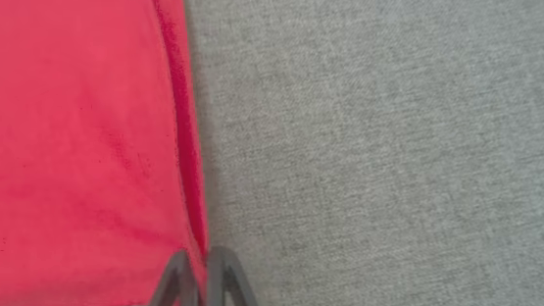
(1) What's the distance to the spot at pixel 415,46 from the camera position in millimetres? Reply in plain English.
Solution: The camera is separated from the spot at pixel 415,46 by 163 millimeters.
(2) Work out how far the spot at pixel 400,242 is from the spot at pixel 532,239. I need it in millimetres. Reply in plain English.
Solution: The distance of the spot at pixel 400,242 from the spot at pixel 532,239 is about 37 millimeters.
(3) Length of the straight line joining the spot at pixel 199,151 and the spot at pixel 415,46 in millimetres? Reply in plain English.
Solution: Measured point to point, the spot at pixel 199,151 and the spot at pixel 415,46 are 74 millimeters apart.
